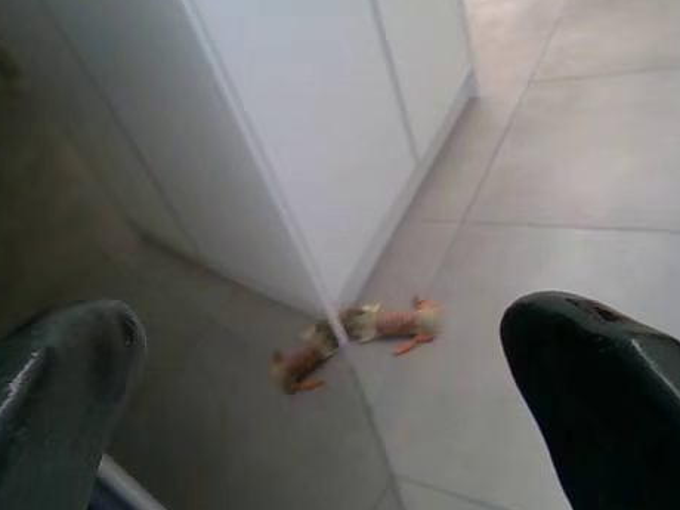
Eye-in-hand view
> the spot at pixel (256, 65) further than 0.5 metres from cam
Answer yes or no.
Yes.
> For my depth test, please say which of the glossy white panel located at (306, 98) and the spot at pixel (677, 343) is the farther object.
The glossy white panel located at (306, 98).
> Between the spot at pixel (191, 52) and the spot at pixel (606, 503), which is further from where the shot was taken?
The spot at pixel (191, 52).
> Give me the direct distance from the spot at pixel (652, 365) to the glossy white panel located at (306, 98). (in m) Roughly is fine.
0.92 metres.
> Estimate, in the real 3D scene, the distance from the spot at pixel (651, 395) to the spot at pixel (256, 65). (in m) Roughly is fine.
0.86 metres.
